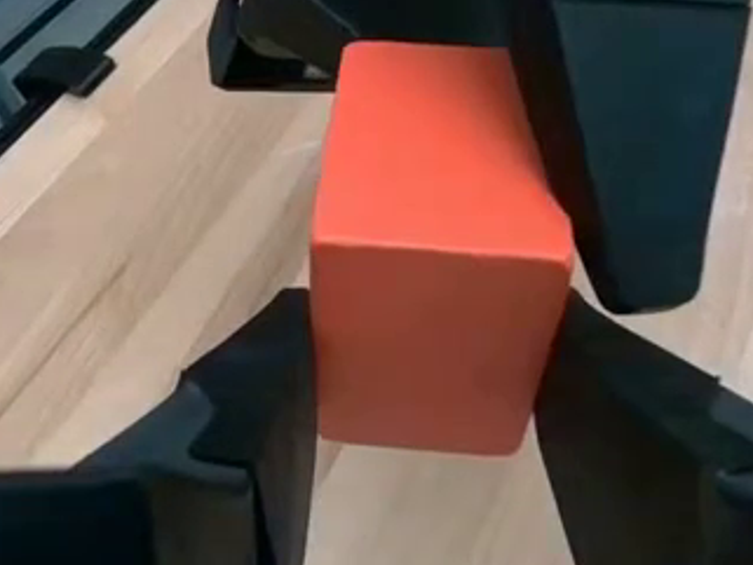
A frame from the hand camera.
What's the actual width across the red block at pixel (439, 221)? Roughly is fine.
29 millimeters
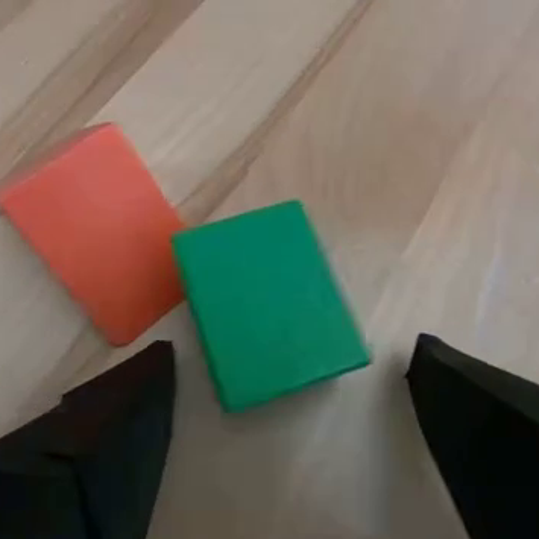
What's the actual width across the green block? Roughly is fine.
28 millimeters
